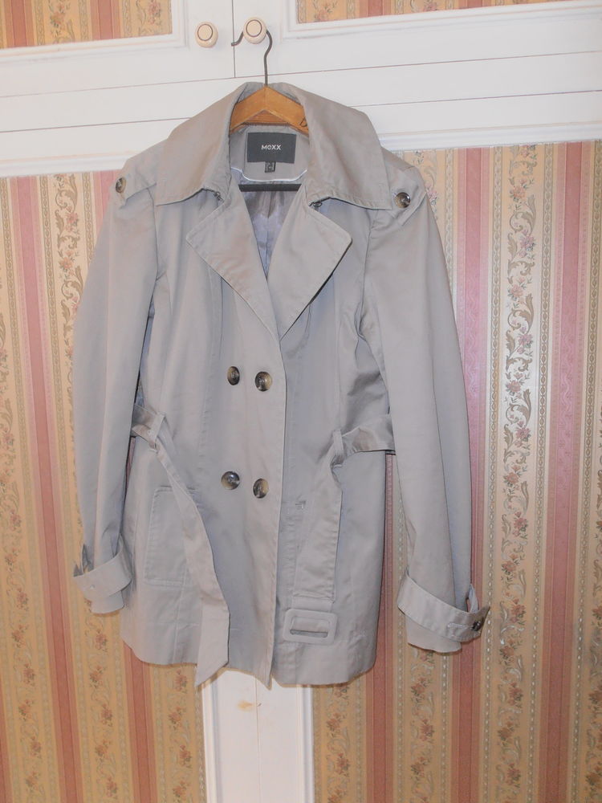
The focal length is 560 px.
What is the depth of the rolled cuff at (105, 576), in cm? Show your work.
Edges: (82, 595), (128, 557)
Real span ~ 9.2 cm
Span in pixels = sqrt((128 - 82)**2 + (595 - 557)**2) = 60 px
Depth = focal length * real span / span in pixels = 560 * 9.2 / 60 = 85.9 cm
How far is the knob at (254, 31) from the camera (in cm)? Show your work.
Edges: (255, 17), (255, 44)
Real span ~ 3.7 cm
Span in pixels = 44 - 17 = 27 px
Depth = focal length * real span / span in pixels = 560 * 3.7 / 27 = 76.7 cm
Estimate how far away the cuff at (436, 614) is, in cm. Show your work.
Edges: (398, 607), (488, 608)
Real span ~ 12.9 cm
Span in pixels = sqrt((488 - 398)**2 + (608 - 607)**2) = 90 px
Depth = focal length * real span / span in pixels = 560 * 12.9 / 90 = 80.3 cm
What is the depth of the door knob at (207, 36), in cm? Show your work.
Edges: (206, 22), (206, 48)
Real span ~ 3.7 cm
Span in pixels = 48 - 22 = 26 px
Depth = focal length * real span / span in pixels = 560 * 3.7 / 26 = 79.7 cm
